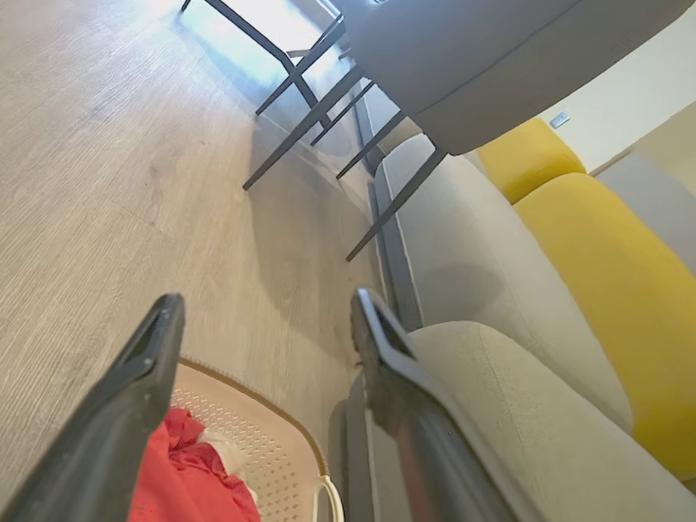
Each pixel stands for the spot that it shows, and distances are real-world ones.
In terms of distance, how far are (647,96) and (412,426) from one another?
9.748 ft

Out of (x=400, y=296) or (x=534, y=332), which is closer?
(x=534, y=332)

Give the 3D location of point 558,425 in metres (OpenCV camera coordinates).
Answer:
(0.294, 0.234, 0.648)

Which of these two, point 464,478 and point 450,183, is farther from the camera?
point 450,183

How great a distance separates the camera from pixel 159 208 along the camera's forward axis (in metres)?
0.801

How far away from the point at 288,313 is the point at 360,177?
3.391 feet

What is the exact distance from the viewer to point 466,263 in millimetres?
1190

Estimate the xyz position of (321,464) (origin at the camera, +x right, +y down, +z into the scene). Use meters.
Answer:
(-0.035, 0.259, 0.539)

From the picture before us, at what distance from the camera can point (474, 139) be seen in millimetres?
1085

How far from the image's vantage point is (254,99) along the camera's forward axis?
1.481m

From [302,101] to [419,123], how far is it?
3.098ft

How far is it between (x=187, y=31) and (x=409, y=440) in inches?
65.98

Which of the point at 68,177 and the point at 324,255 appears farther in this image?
the point at 324,255

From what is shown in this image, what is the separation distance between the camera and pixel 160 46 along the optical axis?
1197 mm

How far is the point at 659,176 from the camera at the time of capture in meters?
2.187

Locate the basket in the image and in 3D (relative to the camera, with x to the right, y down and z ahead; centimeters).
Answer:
(281, 460), at (-9.0, 26.7, 55.9)

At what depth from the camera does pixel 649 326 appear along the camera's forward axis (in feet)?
4.810

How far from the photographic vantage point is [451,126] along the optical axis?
3.422ft
